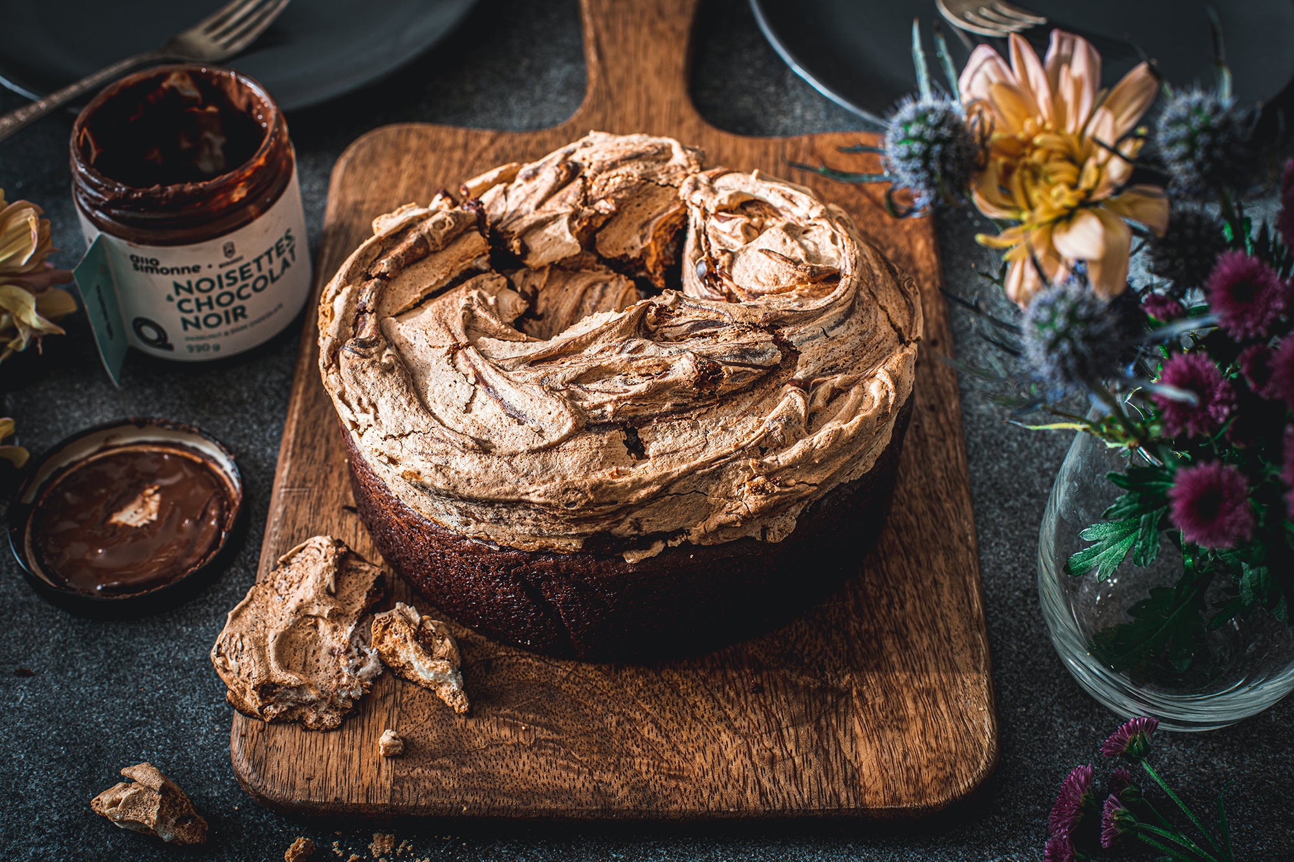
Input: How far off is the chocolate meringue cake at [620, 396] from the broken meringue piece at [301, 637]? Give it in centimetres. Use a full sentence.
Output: The broken meringue piece at [301, 637] and the chocolate meringue cake at [620, 396] sit about 13.5 cm from each other.
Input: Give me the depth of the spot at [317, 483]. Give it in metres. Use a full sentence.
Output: From the viewpoint of this photo, the spot at [317, 483] is 0.590 m away.
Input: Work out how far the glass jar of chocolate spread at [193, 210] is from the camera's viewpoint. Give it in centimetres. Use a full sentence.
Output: Measured from the camera, the glass jar of chocolate spread at [193, 210] is 57.6 cm away.
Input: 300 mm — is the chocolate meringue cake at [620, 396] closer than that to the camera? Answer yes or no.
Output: no
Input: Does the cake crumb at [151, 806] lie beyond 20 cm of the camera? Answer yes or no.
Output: yes
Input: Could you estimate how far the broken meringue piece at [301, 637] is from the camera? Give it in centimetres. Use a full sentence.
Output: The distance between the lens and the broken meringue piece at [301, 637] is 54.0 cm.
